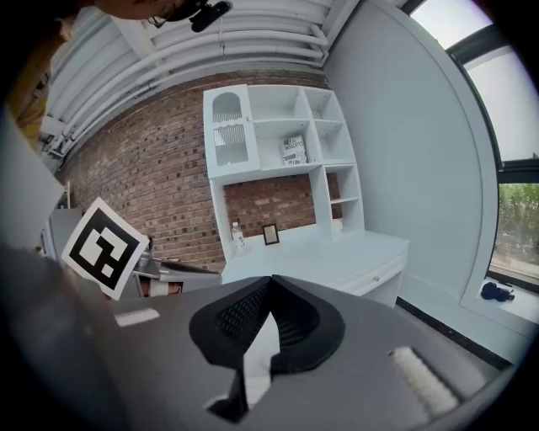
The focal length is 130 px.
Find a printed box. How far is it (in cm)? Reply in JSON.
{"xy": [292, 151], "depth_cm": 88.1}
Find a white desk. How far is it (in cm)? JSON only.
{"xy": [337, 253], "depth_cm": 60.5}
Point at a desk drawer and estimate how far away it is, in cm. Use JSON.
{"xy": [379, 277], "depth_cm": 43.0}
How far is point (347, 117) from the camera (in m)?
0.937
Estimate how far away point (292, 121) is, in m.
0.727
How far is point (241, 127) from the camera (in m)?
0.663
